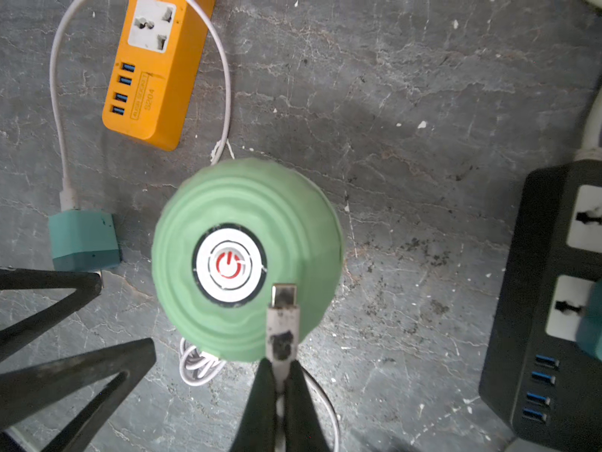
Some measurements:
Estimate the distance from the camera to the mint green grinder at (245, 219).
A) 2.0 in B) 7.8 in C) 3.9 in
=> C)
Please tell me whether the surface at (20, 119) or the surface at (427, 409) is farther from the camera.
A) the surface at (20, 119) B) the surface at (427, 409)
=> A)
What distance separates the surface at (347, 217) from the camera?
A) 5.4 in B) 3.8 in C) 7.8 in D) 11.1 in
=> C)
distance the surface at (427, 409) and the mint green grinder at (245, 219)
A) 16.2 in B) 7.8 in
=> B)
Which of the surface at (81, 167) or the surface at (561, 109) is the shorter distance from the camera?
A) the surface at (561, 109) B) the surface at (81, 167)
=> A)
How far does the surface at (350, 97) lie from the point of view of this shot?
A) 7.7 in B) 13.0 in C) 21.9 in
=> A)
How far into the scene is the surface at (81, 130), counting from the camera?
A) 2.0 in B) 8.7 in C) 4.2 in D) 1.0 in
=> B)
